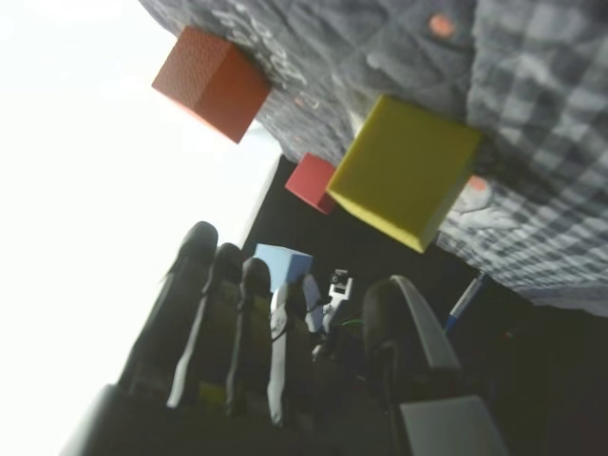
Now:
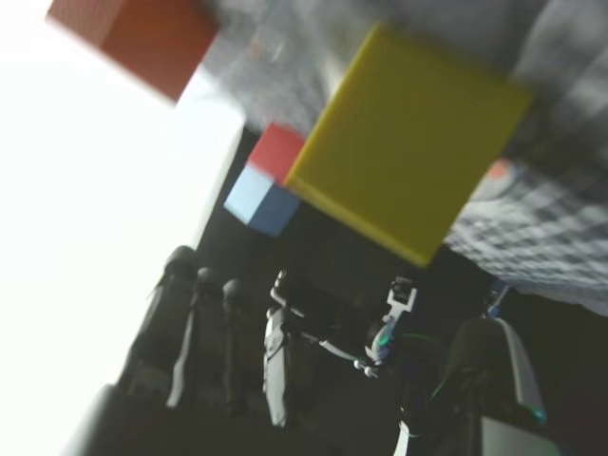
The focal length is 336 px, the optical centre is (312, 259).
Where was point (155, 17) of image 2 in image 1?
[230, 81]
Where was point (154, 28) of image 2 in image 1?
[229, 88]
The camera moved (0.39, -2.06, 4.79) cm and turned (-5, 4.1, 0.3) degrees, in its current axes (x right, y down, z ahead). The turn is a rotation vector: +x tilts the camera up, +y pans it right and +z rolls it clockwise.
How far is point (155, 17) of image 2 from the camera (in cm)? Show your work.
In image 1: (230, 81)
Lens distortion: too large to triangulate
Depth ≈ 14.2 cm
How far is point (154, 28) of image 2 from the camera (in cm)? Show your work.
In image 1: (229, 88)
Lens distortion: too large to triangulate
Depth ≈ 14.4 cm
